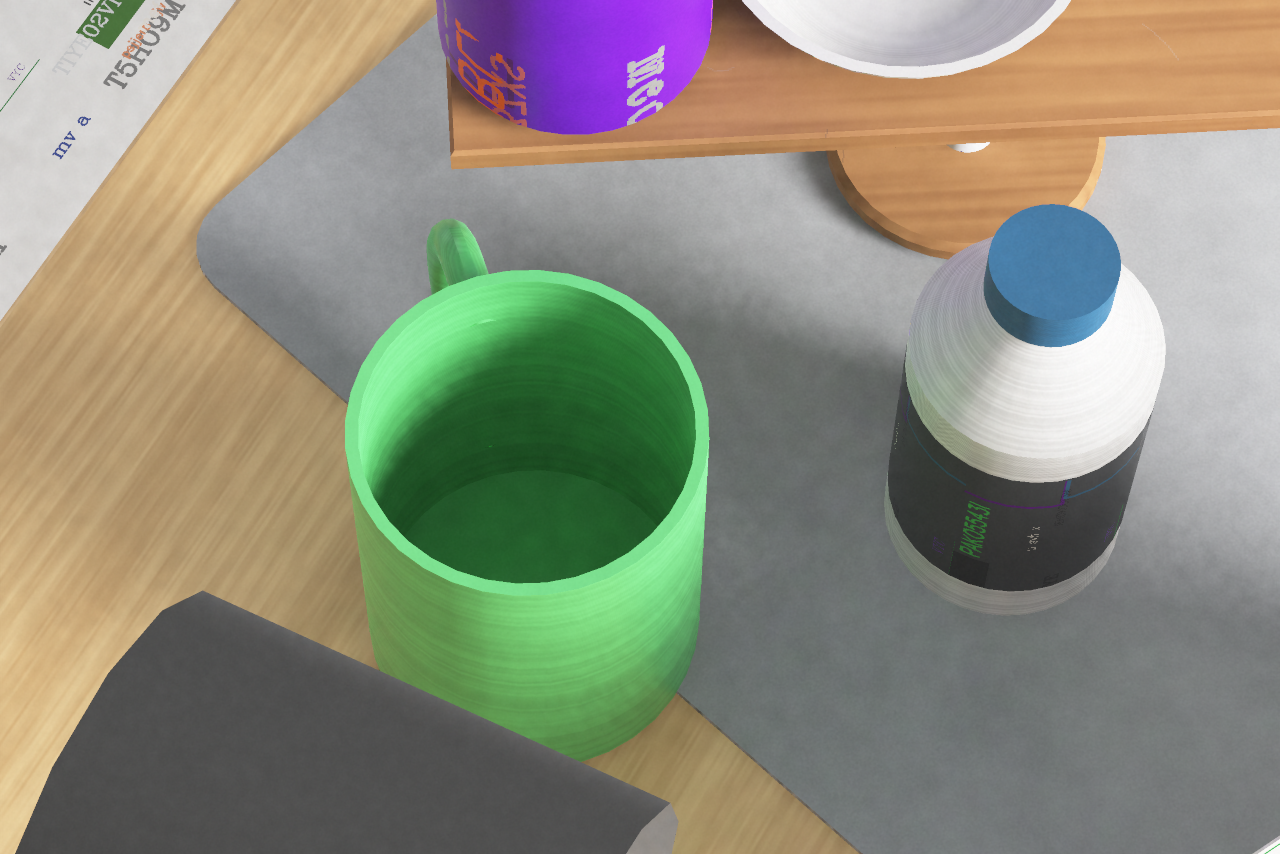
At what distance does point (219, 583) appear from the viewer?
3.211 ft

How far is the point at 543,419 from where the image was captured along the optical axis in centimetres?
96.2

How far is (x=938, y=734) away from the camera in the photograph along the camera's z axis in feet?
3.150

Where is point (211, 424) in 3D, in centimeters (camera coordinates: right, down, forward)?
(-11.1, -0.1, 99.9)

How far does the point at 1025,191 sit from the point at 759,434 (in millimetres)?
99

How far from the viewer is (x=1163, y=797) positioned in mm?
953

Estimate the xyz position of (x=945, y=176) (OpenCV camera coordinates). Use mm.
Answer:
(81, -66, 1023)

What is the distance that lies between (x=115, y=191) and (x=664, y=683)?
20.9 centimetres

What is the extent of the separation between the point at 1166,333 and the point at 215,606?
19.66 inches

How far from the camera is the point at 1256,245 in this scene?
1024 millimetres

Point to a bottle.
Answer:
(1022,414)

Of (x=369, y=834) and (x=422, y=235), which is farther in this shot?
(x=422, y=235)

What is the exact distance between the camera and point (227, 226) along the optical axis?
102.3cm

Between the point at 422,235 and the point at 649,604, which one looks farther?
the point at 422,235

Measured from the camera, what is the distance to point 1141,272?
3.345 feet

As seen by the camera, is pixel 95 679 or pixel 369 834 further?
pixel 95 679

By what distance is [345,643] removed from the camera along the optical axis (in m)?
0.972

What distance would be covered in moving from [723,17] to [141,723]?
441 mm
